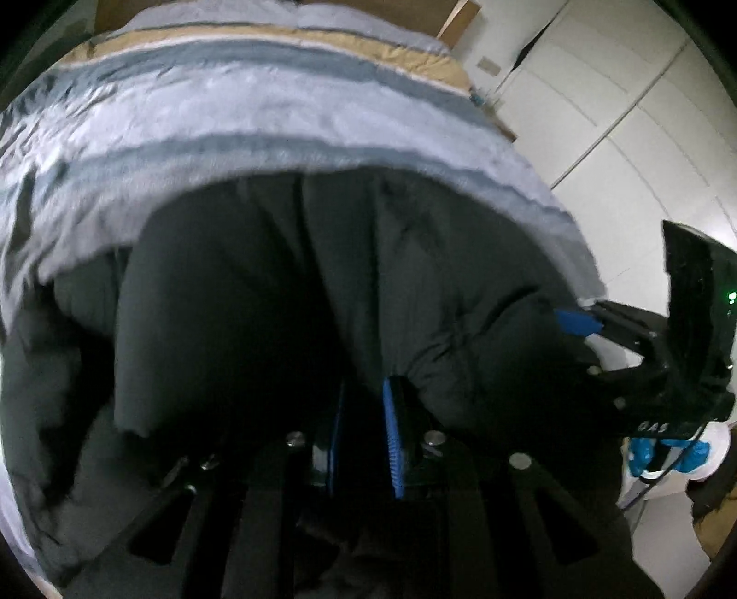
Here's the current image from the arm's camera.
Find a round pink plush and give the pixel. can't see any round pink plush
What depth would a depth sensor at the camera report for the striped bed cover at 258,106? 32.7 cm
